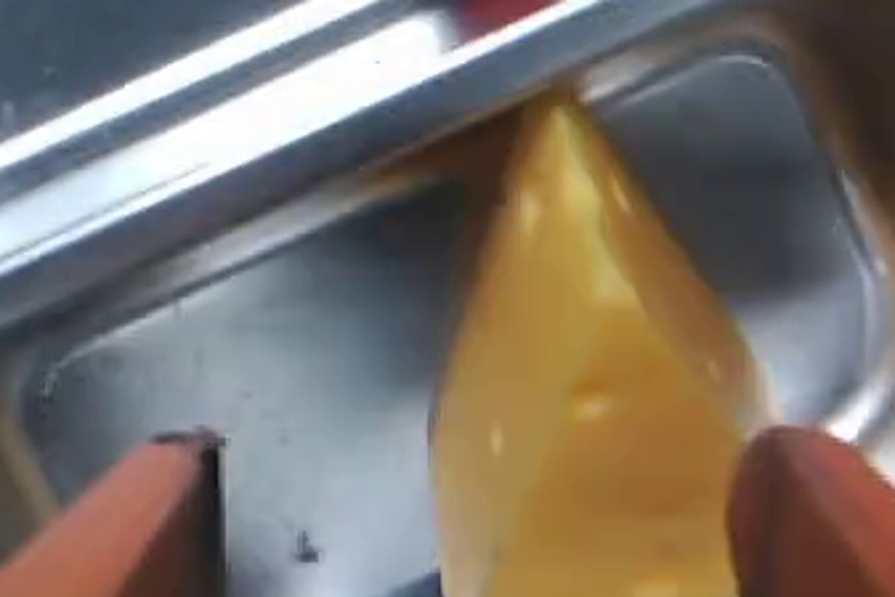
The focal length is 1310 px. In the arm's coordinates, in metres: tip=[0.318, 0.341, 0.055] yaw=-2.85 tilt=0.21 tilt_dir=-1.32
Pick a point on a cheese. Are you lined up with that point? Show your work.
Cheese: pixel (585, 396)
Where the gripper would land: (493, 447)
Offset right in the image ~ 0.010 m
Offset up in the image ~ 0.008 m
Image right, in the arm's axes = (cos(yaw), sin(yaw)) = (cos(-2.85), sin(-2.85)) = (-0.958, -0.287)
Image up, in the arm's axes = (-sin(yaw), cos(yaw)) = (0.287, -0.958)
Move = offset right * image right + offset up * image up = 0.010 * (-0.958, -0.287) + 0.008 * (0.287, -0.958) = (-0.007, -0.011) m
New position = tip + move = (0.318, 0.341) + (-0.007, -0.011) = (0.311, 0.330) m
Length of the move = sqrt((-0.007)**2 + (-0.011)**2) = 0.013 m
Lined up (within 0.02 m)? 0.013 < 0.02, so yes
